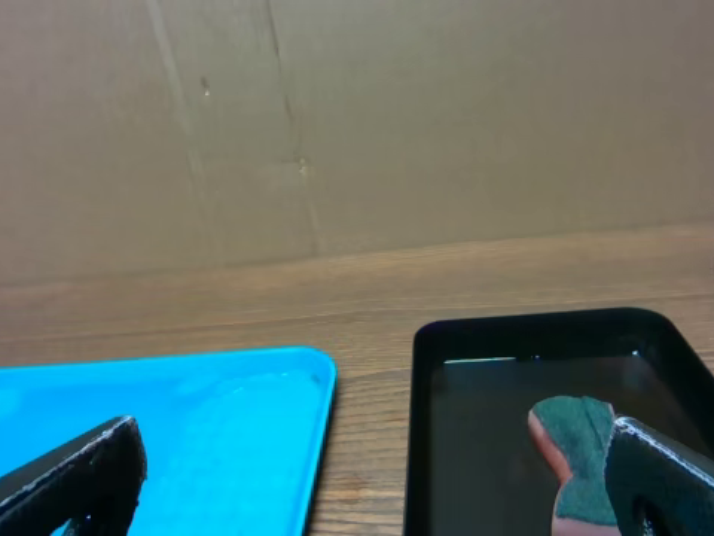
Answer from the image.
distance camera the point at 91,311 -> 625 millimeters
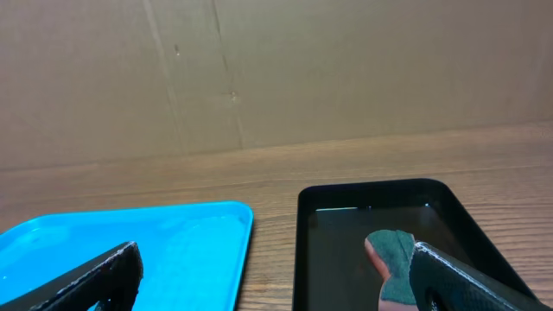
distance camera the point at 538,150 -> 474 millimeters
